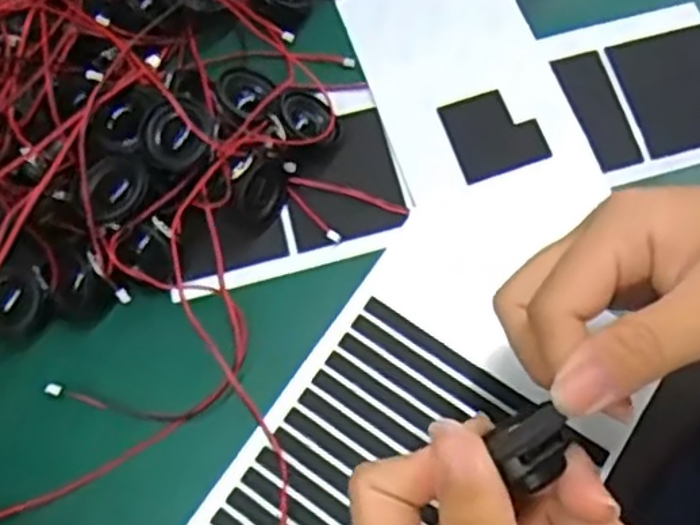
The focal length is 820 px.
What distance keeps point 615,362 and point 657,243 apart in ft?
0.120

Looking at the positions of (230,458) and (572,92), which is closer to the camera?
(230,458)

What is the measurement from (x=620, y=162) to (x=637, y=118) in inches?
0.95

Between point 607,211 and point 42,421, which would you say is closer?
point 607,211

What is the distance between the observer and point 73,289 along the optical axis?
337 mm

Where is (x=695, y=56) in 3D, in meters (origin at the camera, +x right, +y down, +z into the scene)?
(0.161, -0.096, 0.366)

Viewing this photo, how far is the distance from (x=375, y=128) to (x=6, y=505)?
0.684 feet

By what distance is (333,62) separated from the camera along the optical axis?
377mm

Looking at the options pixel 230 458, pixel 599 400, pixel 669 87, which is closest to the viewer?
pixel 599 400

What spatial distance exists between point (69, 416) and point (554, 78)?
9.82 inches

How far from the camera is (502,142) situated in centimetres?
35.2

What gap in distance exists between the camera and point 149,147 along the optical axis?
32.9 centimetres

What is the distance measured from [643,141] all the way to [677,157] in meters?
0.016

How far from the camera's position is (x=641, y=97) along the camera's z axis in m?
0.358

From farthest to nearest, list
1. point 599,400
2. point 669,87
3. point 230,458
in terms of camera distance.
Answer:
point 669,87
point 230,458
point 599,400

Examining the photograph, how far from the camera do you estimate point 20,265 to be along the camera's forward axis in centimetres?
33.6

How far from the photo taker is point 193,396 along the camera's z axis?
0.329 meters

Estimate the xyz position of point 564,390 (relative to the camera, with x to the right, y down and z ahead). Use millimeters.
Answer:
(58, 35, 220)

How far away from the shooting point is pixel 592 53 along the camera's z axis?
0.367 metres

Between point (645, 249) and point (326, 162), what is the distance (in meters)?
0.163

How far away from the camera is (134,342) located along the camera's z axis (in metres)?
0.336

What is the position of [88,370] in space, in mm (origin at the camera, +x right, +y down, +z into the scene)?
(-102, 42, 335)

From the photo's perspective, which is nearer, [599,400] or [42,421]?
[599,400]
